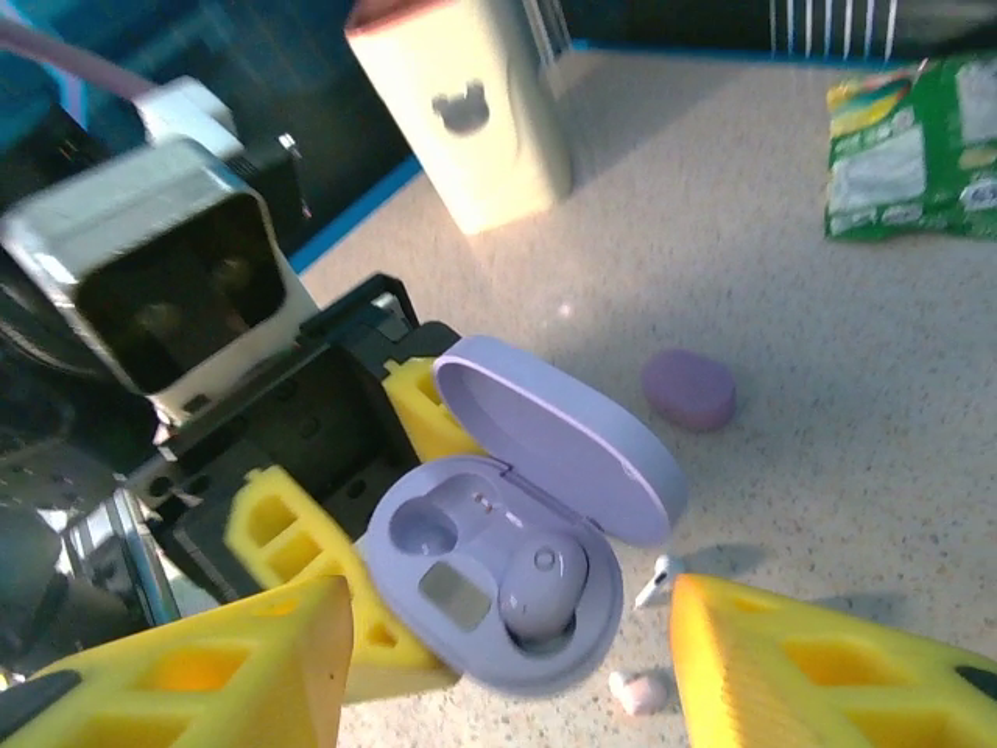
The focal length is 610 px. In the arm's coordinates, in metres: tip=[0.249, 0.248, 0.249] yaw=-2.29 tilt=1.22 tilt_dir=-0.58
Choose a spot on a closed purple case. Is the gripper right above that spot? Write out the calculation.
Closed purple case: pixel (690, 390)
Spot straight below the gripper: (565, 661)
Error right in the picture ~ 0.037 m
Error up in the picture ~ 0.201 m
Picture right, in the arm's axes = (cos(yaw), sin(yaw)) = (cos(-2.29), sin(-2.29)) = (-0.659, -0.752)
Picture up, in the arm's axes = (-sin(yaw), cos(yaw)) = (0.752, -0.659)
Move = error right * picture right + error up * picture up = 0.037 * (-0.659, -0.752) + 0.201 * (0.752, -0.659) = (0.127, -0.160) m
Goal = tip + move = (0.249, 0.248) + (0.127, -0.160) = (0.376, 0.088) m
Length of the move = sqrt(0.127**2 + (-0.160)**2) = 0.204 m
Lined up (within 0.02 m)? 0.204 >= 0.02, so no
